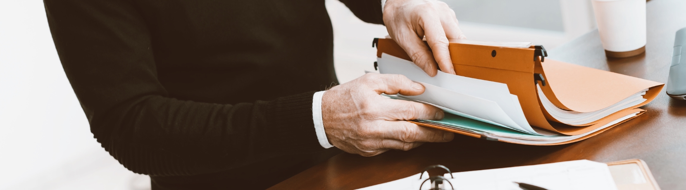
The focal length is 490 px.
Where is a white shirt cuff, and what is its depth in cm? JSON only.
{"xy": [319, 120], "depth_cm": 67.8}
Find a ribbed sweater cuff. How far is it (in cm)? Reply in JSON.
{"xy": [293, 124], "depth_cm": 67.7}
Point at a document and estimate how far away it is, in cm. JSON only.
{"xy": [460, 91], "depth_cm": 63.9}
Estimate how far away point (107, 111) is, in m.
0.723
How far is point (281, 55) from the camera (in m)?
0.946
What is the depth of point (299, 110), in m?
0.679
